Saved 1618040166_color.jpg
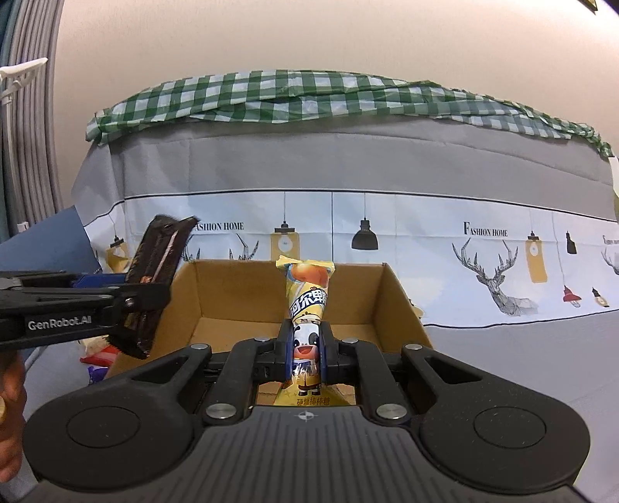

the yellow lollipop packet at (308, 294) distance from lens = 0.15 m
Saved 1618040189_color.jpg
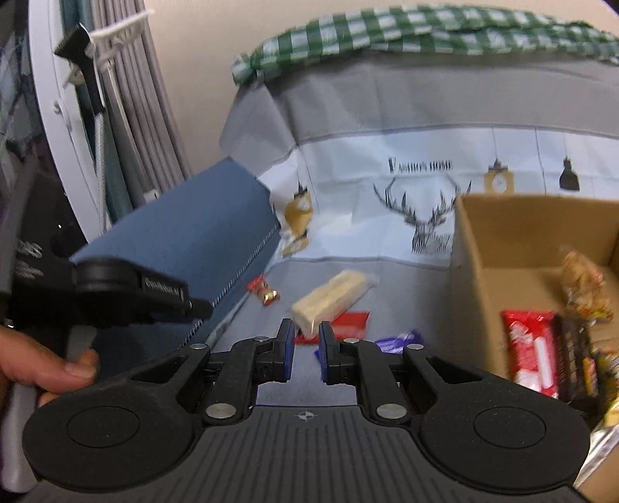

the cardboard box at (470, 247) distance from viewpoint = 0.21 m
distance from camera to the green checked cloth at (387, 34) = 0.41 m
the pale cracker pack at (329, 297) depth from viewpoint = 0.35 m
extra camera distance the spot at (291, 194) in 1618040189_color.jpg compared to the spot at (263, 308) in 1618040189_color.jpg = 0.11 m
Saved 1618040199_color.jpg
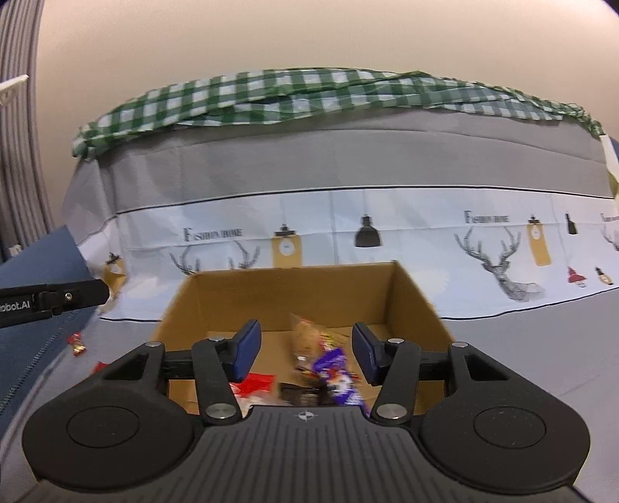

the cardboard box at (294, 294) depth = 0.39 m
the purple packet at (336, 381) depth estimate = 0.29 m
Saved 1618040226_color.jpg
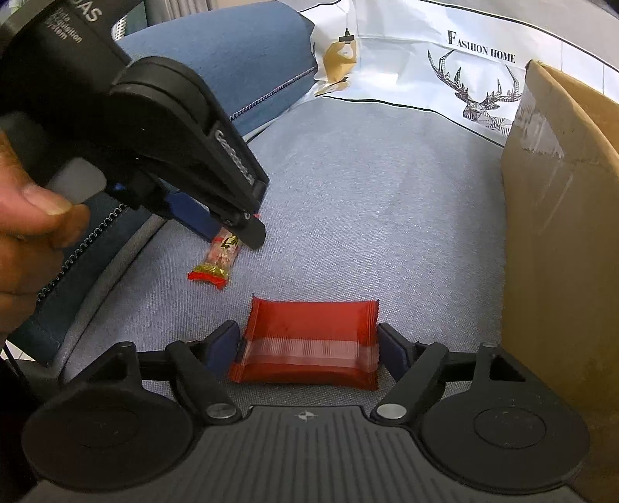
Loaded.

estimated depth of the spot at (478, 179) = 0.24 m
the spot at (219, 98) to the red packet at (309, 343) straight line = 0.27 m
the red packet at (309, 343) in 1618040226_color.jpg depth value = 0.13 m
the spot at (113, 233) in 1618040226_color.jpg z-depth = 0.21 m
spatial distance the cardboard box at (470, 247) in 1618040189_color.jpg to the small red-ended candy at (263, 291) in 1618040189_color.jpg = 0.30 m
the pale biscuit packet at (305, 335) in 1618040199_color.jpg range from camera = 0.33 m
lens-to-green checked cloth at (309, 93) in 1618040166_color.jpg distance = 0.55 m
